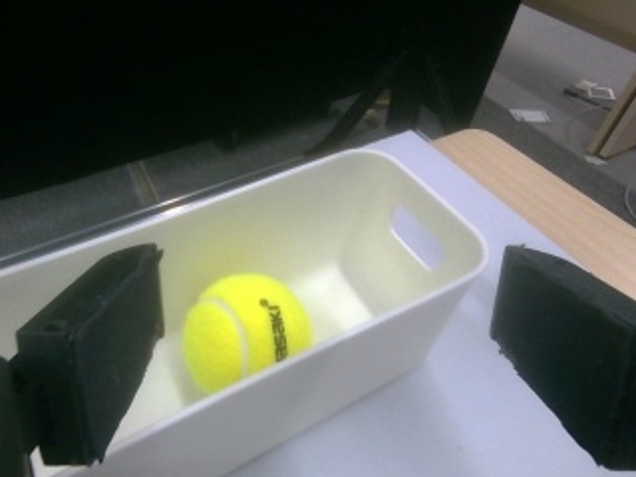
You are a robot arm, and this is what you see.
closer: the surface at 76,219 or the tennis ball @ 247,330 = tennis ball @ 247,330
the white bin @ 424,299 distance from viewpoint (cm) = 17.7
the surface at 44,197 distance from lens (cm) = 125.7
